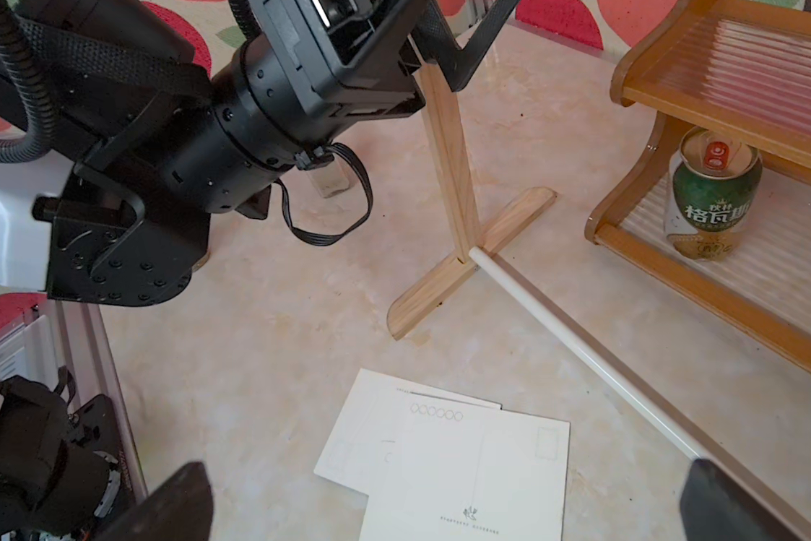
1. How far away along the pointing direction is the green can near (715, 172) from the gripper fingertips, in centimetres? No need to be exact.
Close to 28 cm.
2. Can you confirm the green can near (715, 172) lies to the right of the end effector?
yes
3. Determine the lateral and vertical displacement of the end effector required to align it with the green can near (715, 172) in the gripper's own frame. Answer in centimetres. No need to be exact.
It's 20 cm to the right and 5 cm down in the gripper's frame.
